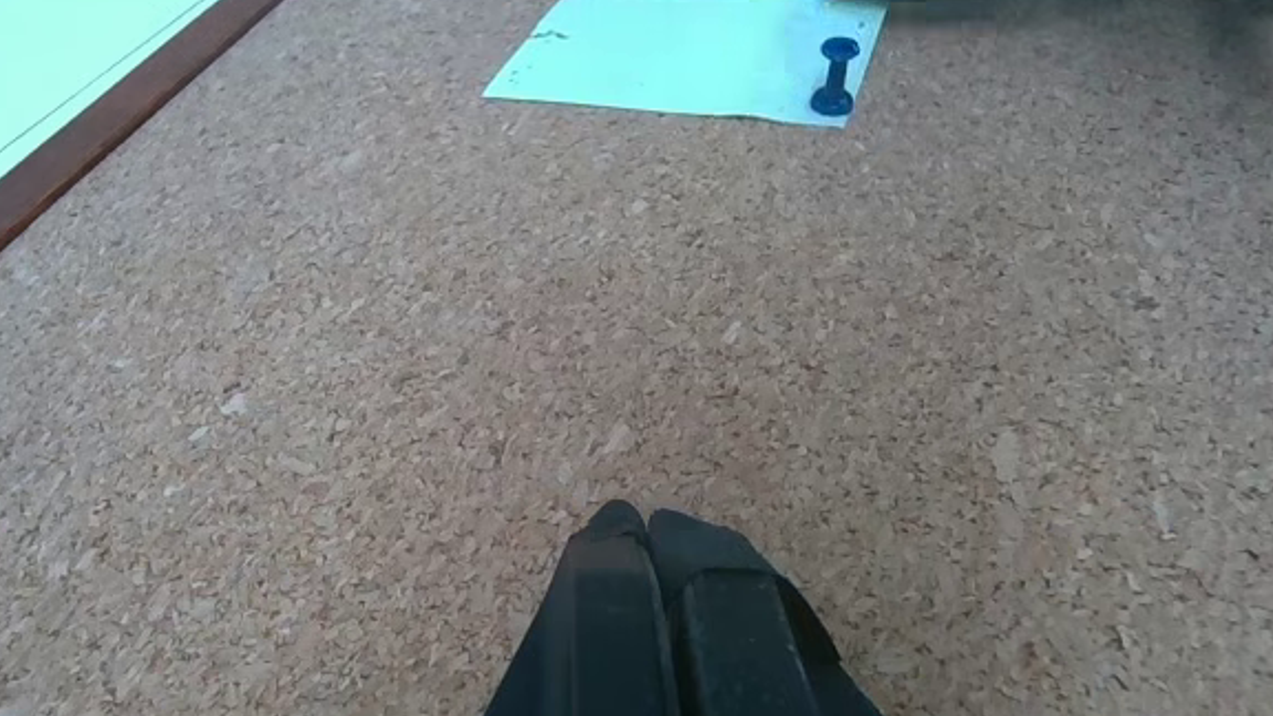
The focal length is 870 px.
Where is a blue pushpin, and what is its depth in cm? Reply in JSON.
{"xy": [829, 98], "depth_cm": 16.2}
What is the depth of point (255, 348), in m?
0.144
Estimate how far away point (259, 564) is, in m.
0.116
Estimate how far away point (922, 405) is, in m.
0.116
